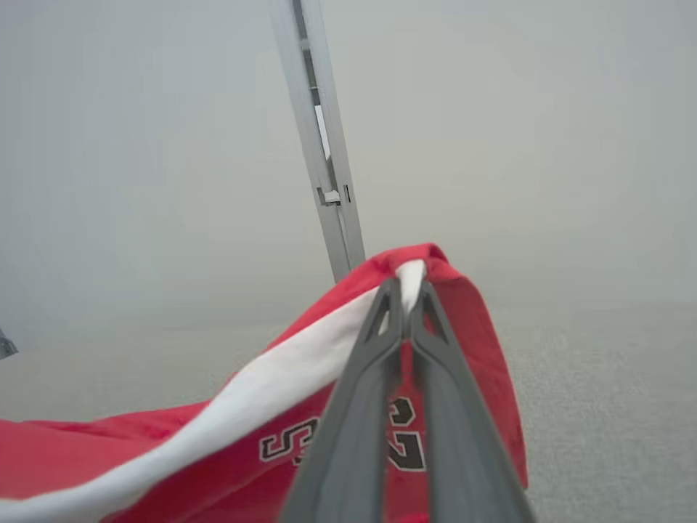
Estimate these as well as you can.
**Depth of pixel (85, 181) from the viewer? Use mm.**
about 807 mm

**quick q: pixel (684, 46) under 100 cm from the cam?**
yes

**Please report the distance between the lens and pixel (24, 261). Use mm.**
about 931 mm

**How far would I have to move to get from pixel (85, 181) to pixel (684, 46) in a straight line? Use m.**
about 1.131 m

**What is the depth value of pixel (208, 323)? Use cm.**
about 88.2 cm

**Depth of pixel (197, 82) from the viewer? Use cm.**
about 67.8 cm

